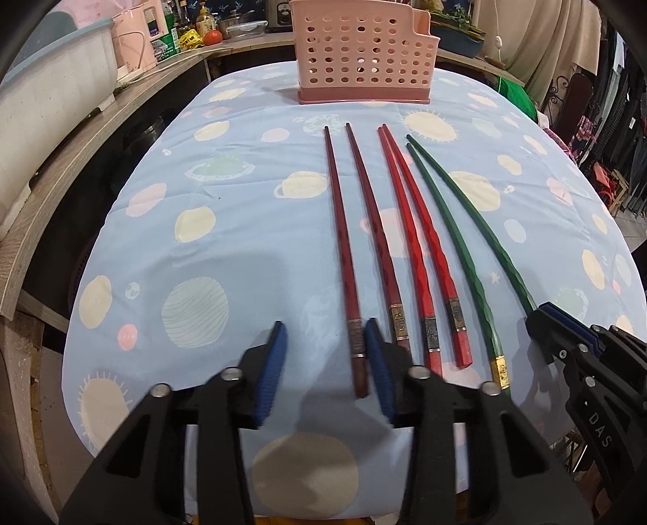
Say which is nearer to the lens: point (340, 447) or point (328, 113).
Point (340, 447)
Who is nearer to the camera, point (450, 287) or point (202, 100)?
Point (450, 287)
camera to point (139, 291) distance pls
14.0 cm
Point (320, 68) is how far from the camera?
23.1 cm
